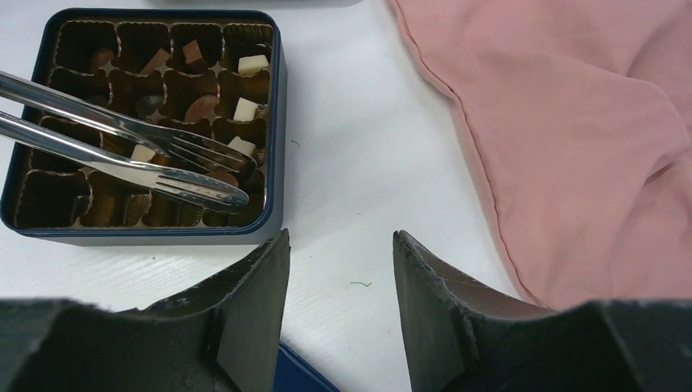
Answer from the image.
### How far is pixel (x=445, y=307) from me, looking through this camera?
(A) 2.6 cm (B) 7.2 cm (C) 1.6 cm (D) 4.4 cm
(B) 7.2 cm

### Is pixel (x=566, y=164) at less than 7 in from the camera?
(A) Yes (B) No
(B) No

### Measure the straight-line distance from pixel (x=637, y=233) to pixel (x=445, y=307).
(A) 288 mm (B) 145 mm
(A) 288 mm

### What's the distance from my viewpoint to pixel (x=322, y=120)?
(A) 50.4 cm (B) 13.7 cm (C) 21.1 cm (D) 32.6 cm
(D) 32.6 cm

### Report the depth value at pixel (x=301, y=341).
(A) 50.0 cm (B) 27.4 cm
(B) 27.4 cm

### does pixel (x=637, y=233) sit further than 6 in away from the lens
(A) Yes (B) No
(A) Yes

